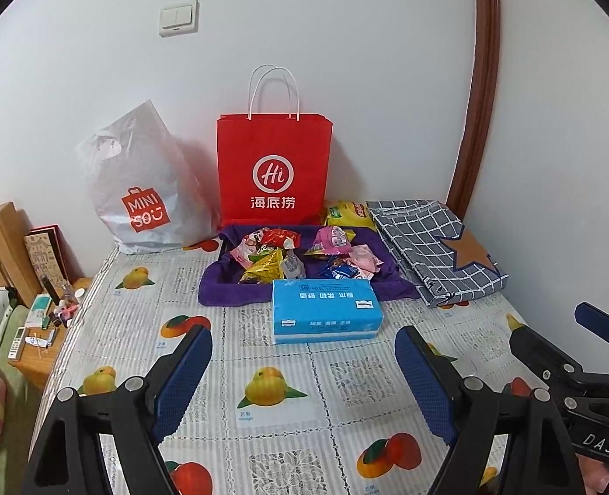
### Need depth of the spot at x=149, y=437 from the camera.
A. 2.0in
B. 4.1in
A. 2.0in

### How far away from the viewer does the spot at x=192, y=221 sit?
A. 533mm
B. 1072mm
A. 533mm

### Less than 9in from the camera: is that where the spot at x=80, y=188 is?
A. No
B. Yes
A. No

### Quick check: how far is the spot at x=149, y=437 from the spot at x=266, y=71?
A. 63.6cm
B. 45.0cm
A. 63.6cm

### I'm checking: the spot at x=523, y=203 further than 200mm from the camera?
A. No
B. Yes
B. Yes

